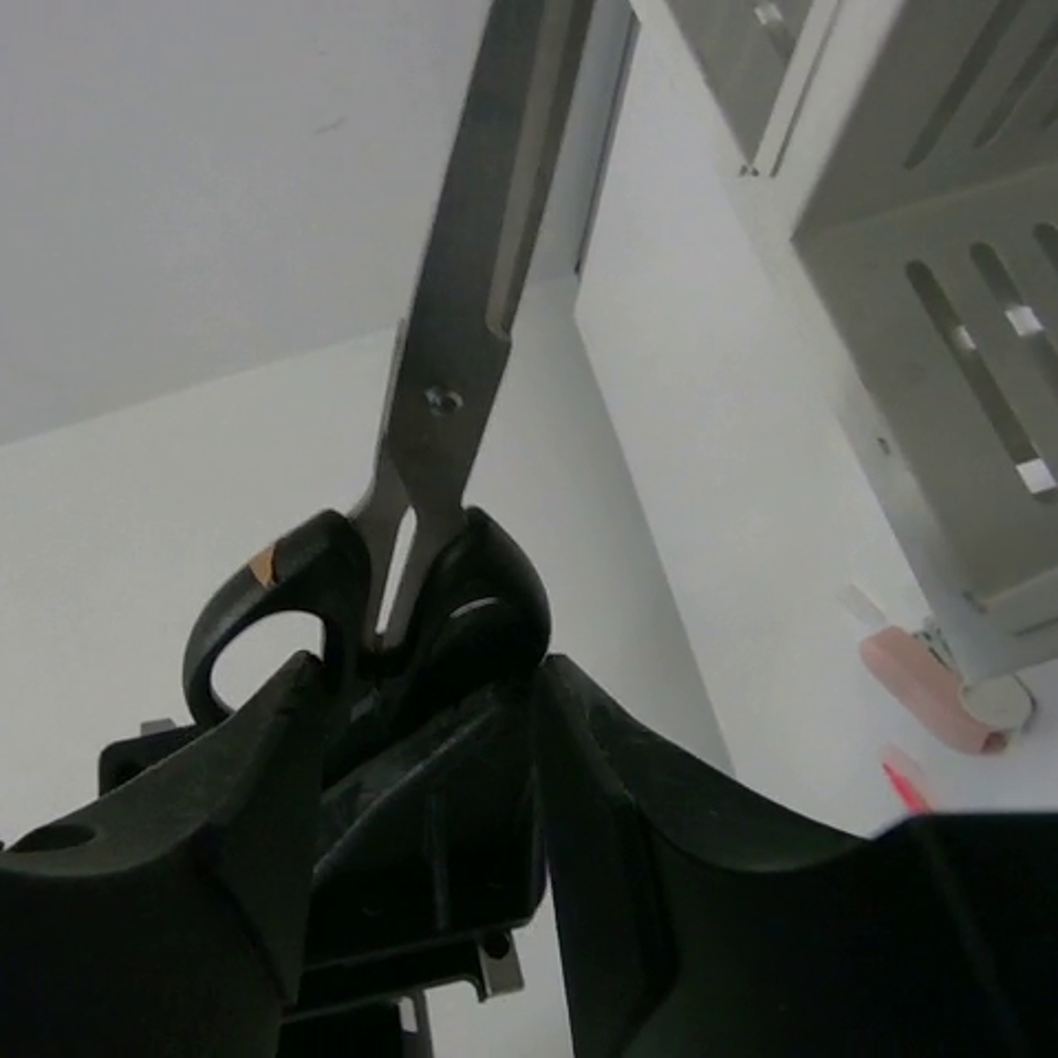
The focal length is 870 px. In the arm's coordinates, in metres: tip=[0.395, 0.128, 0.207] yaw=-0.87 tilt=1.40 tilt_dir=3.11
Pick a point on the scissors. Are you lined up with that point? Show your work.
Scissors: at (468, 611)
Where the gripper would land, going straight down: (430, 670)
Gap right in the image ≈ -0.007 m (measured in the arm's xy plane; from this camera angle, the point appears right of the landing spot)
Gap up in the image ≈ 0.002 m
Image right, in the arm's axes = (cos(yaw), sin(yaw)) = (cos(-0.87), sin(-0.87)) = (0.645, -0.764)
Image up, in the arm's axes = (-sin(yaw), cos(yaw)) = (0.764, 0.645)
Move = gap right × image right + gap up × image up = -0.007 × (0.645, -0.764) + 0.002 × (0.764, 0.645) = (-0.003, 0.007) m
Goal = tip + move = (0.395, 0.128) + (-0.003, 0.007) = (0.392, 0.135) m
Distance to move = √((-0.003)² + 0.007²) = 0.008 m
Lined up (within 0.02 m)? 0.008 < 0.02, so yes
